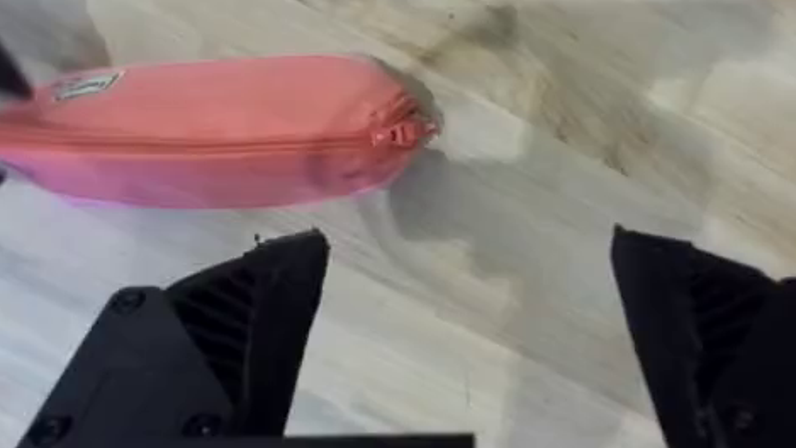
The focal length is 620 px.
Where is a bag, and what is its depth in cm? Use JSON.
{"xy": [272, 131], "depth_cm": 30.2}
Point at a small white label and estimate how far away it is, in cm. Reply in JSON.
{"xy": [78, 87], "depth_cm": 33.3}
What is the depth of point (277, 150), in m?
0.300
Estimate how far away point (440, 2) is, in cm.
36.4
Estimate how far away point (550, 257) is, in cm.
39.9
